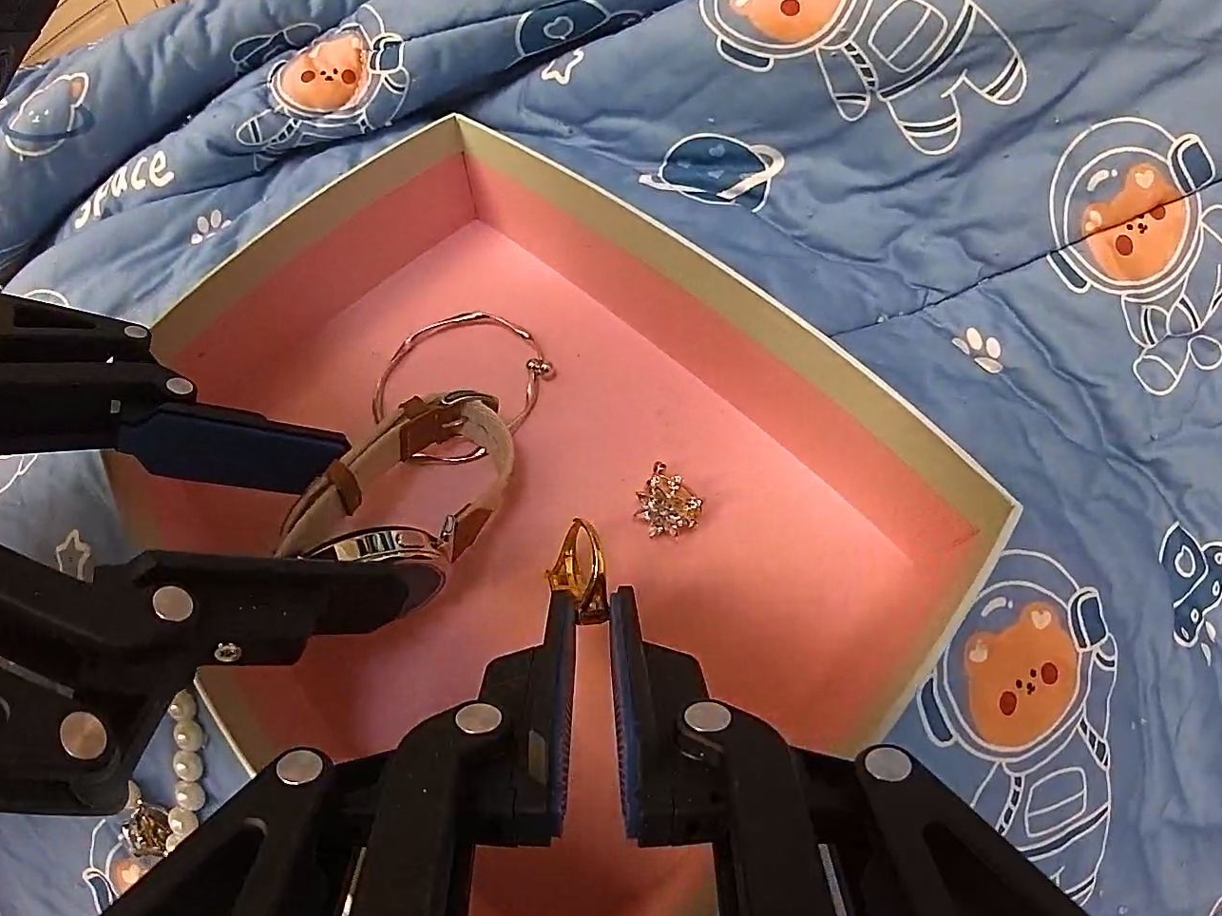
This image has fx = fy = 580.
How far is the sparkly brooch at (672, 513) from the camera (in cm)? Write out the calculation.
True size ≈ 1.7 cm
Edges: (645, 485), (689, 531)
Apparent size = sqrt((689 - 645)^2 + (531 - 485)^2) = 64 px
Distance = focal length * true size / apparent size = 580 * 1.7 / 64 = 15.4 cm
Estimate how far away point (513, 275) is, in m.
0.191
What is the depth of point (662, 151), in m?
0.211
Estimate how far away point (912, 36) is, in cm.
12.9
